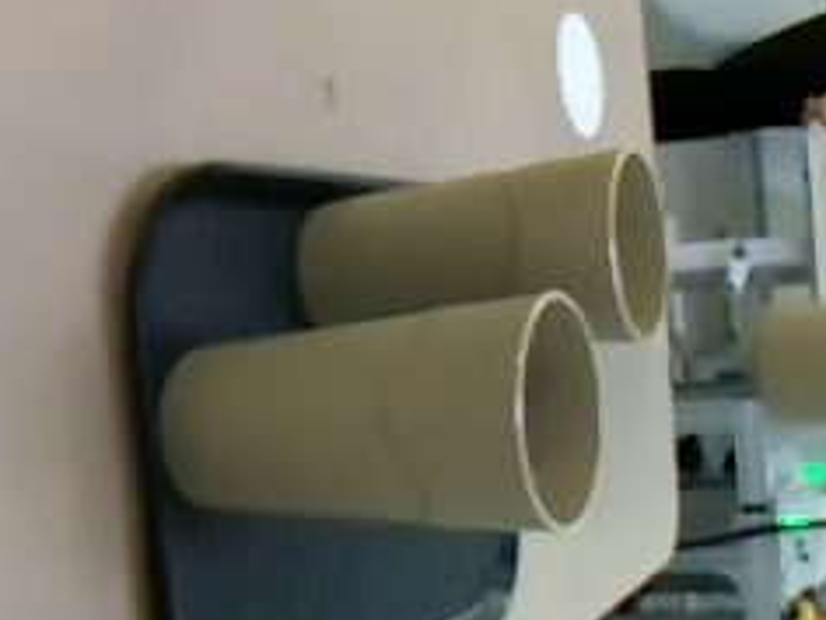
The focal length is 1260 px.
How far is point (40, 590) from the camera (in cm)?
42.5
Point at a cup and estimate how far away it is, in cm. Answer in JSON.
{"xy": [575, 229], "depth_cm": 51.7}
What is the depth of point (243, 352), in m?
0.477
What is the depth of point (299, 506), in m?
0.467
